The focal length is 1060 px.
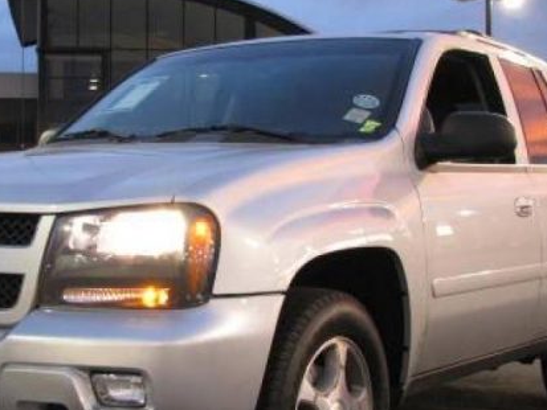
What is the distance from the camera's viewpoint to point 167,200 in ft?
10.9

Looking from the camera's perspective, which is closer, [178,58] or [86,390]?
[86,390]

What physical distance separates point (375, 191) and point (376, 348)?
0.59 m

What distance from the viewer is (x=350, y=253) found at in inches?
155

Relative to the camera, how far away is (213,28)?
45.1 meters

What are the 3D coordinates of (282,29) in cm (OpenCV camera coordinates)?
(39, -772, 4682)

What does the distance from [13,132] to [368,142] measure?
46703mm

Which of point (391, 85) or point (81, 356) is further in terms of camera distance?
point (391, 85)

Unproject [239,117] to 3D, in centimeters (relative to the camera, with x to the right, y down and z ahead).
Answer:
(-15, -39, 465)

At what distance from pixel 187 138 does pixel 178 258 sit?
1243 mm

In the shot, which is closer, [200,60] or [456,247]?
[456,247]

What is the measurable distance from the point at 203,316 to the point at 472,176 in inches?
76.3

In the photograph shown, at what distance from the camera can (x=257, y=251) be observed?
338 centimetres

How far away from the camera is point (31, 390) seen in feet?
10.4

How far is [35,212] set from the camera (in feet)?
10.9

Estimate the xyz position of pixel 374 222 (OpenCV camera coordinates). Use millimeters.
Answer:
(372, 67, 3957)

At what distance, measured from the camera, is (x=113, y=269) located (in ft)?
10.7

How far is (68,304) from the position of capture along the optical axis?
327 centimetres

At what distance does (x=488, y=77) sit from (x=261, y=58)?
121cm

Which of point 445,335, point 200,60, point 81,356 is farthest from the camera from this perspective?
point 200,60

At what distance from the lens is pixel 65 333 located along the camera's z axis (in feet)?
10.4

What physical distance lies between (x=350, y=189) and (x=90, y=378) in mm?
1264

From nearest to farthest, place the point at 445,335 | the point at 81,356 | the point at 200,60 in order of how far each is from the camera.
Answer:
1. the point at 81,356
2. the point at 445,335
3. the point at 200,60
